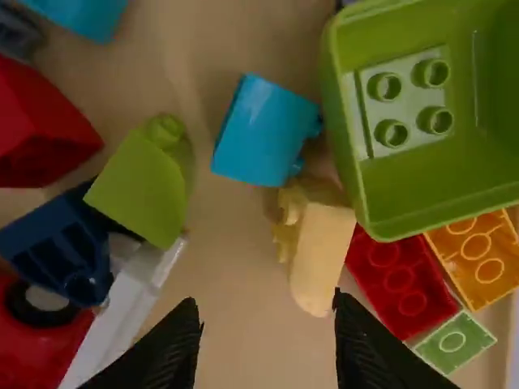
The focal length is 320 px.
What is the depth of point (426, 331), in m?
0.15
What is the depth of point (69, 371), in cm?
11.8
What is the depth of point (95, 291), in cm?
11.0
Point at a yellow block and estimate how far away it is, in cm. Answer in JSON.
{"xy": [314, 232], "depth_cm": 11.2}
